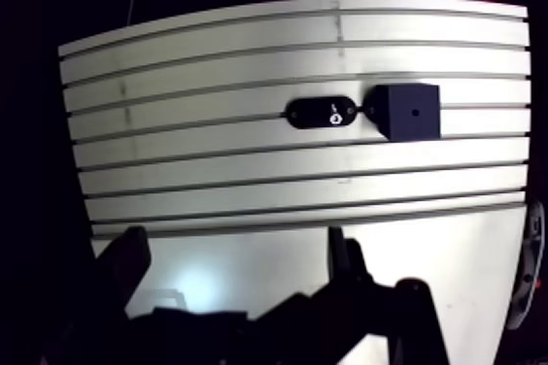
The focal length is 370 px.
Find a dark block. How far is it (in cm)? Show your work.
Position in the image: (402, 104)
Opposite edges: (401, 84), (401, 141)
Size in pixels = 141 - 84 = 57 px
Actual size ~ 7.7 cm
Distance = focal length * actual size / size in pixels = 370 * 7.7 / 57 = 50.0 cm
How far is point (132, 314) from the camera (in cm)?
64.8
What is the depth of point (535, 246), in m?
0.598
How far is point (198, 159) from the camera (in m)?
0.569
